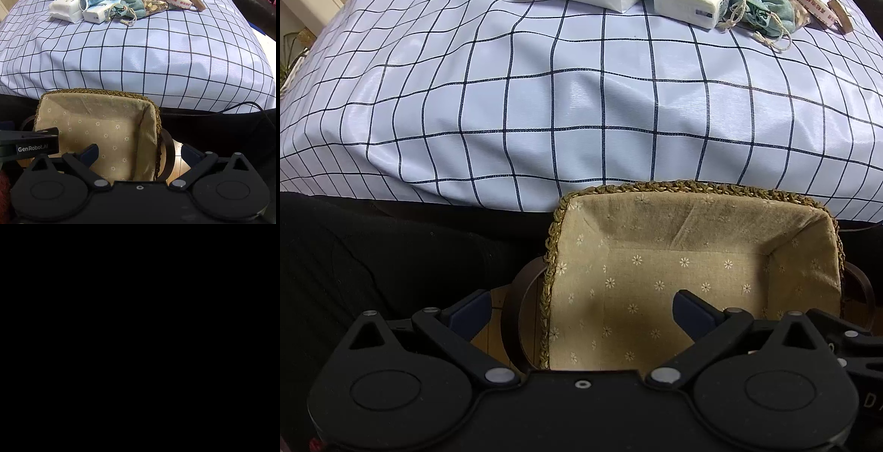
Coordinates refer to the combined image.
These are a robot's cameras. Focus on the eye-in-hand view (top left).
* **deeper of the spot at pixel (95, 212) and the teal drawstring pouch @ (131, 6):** The teal drawstring pouch @ (131, 6).
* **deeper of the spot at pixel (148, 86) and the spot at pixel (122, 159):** The spot at pixel (122, 159).
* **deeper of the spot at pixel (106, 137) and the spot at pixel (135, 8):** The spot at pixel (106, 137).
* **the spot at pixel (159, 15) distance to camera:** 20 cm.
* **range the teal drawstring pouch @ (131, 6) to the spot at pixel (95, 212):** 26 cm.
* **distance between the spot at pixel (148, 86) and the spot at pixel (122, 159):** 16 cm.
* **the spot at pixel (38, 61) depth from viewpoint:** 20 cm.
